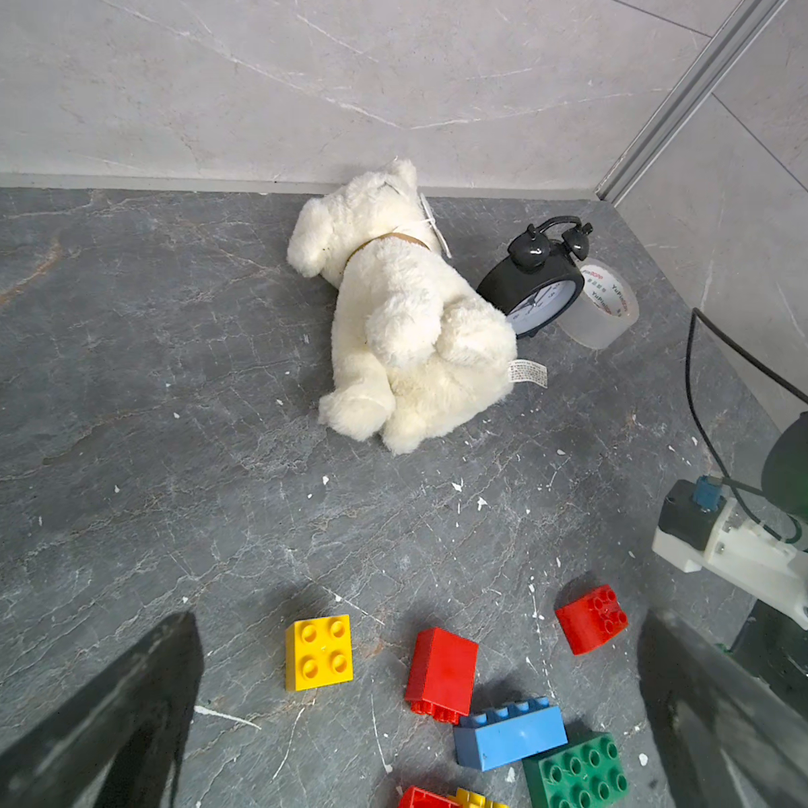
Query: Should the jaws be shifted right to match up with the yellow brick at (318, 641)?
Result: no
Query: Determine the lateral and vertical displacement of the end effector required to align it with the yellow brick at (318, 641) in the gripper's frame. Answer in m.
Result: 0.056 m to the left, 0.147 m down
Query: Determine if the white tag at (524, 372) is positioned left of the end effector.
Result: no
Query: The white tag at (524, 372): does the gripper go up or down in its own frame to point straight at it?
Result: down
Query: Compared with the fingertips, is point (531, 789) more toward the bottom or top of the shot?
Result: bottom
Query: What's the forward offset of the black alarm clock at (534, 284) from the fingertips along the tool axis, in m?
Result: about 0.349 m
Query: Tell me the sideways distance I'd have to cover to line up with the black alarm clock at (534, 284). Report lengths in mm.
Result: 107 mm to the right
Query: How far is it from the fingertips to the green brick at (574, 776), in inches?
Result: about 11.2 in
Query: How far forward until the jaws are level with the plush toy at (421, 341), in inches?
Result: about 8.2 in
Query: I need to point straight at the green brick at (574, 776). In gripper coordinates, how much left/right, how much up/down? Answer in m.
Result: 0.100 m to the right, 0.250 m down
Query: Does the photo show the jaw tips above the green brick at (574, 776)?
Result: yes
